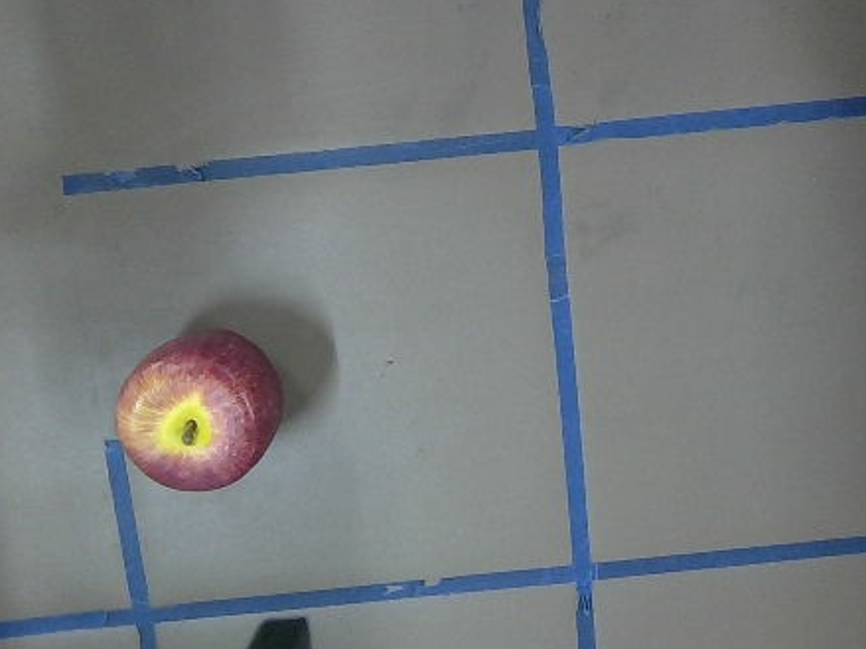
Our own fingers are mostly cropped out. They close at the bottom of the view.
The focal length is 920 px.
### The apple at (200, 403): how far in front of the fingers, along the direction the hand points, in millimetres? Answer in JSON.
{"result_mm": 266}

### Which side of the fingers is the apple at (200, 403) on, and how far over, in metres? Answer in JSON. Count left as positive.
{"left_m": 0.160}

